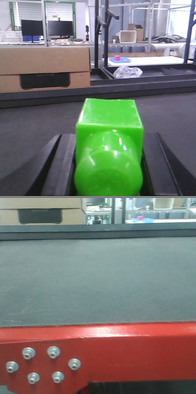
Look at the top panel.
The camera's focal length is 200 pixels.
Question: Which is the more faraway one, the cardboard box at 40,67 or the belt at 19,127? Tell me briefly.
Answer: The farther one is the cardboard box.

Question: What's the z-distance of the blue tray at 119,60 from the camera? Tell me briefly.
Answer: 237.1 cm from the camera.

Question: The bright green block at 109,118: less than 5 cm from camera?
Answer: no

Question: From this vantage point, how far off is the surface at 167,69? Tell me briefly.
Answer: Close to 201.7 cm.

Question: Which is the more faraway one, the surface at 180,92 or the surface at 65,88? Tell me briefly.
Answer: The surface at 180,92 is farther.

